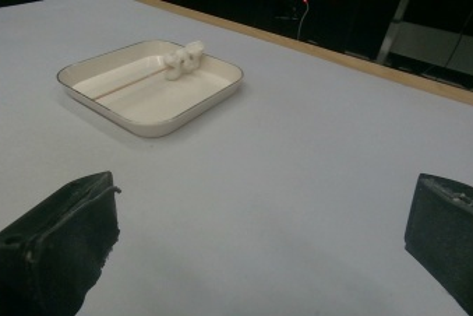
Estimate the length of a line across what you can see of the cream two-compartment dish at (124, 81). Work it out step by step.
Physical span ≈ 15.0 cm
Edge pixels: (90, 108), (229, 64)
Span in the image = √((229 - 90)² + (108 - 64)²) = 146 px
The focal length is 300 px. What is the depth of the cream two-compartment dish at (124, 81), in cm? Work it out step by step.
Distance from the camera = focal length · physical span / span in the image = 300 · 15.0 / 146 = 30.8 cm
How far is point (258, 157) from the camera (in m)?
0.253
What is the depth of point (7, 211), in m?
0.197
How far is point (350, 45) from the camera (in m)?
1.635
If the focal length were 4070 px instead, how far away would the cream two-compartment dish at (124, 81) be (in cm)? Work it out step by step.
Distance from the camera = focal length · physical span / span in the image = 4070 · 15.0 / 146 = 418.2 cm
